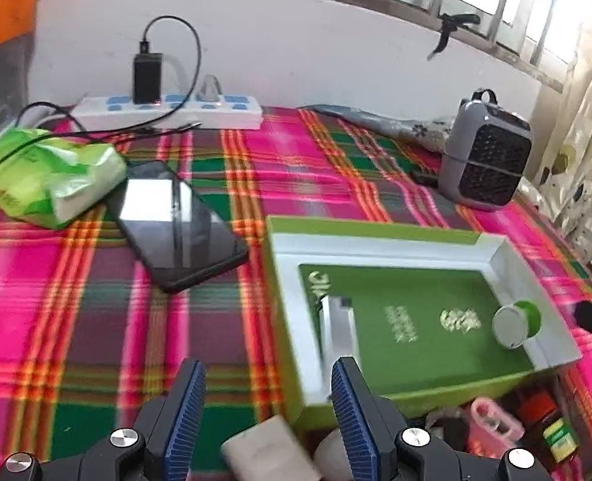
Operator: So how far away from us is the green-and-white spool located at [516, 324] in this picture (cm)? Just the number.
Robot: 24.2
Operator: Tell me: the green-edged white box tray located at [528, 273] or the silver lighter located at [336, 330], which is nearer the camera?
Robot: silver lighter
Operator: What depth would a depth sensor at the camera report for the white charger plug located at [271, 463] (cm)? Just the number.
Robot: 14.4
